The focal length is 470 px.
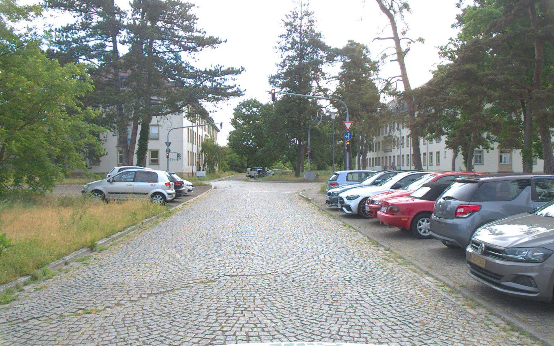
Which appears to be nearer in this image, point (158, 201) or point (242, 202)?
point (158, 201)

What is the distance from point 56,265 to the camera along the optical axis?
25.0ft

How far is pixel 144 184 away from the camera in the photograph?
19313mm

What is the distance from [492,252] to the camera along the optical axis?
5879mm

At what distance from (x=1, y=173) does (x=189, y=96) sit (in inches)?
818

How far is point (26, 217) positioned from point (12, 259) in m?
7.83

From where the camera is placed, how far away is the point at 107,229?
11012 millimetres

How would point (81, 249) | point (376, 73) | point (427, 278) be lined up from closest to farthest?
point (427, 278), point (81, 249), point (376, 73)

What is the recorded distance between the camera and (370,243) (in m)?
10.1

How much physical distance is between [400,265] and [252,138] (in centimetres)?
6770

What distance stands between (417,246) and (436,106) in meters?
12.8

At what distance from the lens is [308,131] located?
190 ft

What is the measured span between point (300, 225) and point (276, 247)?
3750mm

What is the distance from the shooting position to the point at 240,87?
38.8m

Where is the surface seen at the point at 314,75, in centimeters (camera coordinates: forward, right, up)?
(5877, 418, 1134)

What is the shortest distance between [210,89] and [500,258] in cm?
3436

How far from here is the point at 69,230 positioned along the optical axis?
10.3 meters

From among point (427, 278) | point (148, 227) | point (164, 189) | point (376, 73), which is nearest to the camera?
point (427, 278)

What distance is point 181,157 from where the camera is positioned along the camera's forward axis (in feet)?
222

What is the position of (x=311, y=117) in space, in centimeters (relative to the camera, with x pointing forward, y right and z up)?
(6064, 389, 659)

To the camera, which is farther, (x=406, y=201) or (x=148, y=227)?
(x=148, y=227)

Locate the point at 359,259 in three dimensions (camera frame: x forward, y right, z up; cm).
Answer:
(815, 137, -148)

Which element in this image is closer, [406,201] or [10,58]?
[406,201]
